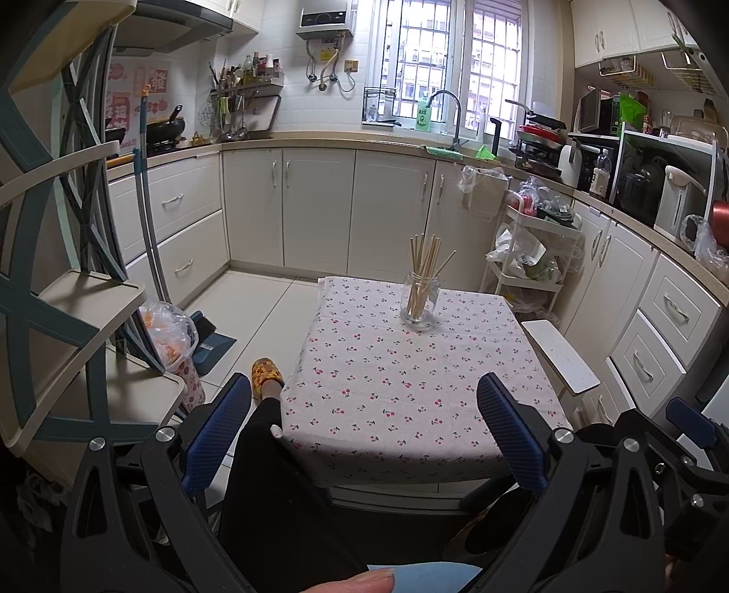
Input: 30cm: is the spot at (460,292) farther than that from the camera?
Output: yep
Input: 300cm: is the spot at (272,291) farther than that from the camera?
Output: nope
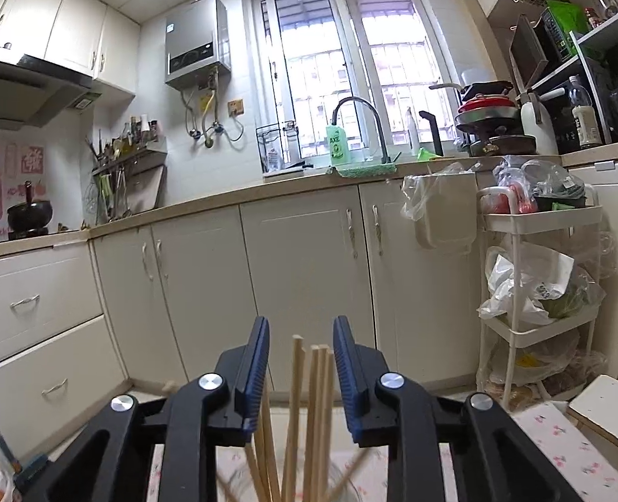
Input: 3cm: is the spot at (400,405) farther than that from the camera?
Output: yep
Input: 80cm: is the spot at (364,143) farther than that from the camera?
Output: yep
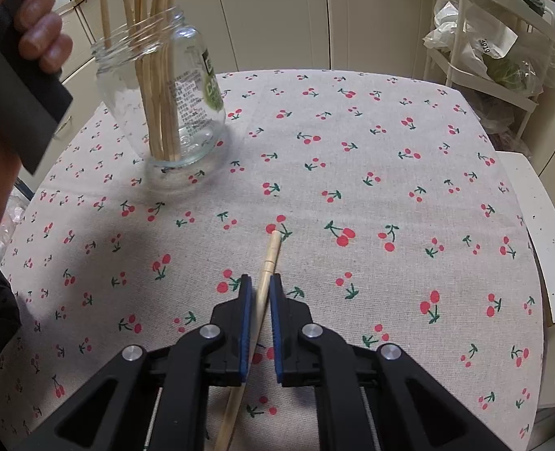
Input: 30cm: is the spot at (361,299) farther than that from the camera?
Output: nope
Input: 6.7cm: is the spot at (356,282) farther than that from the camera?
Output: yep
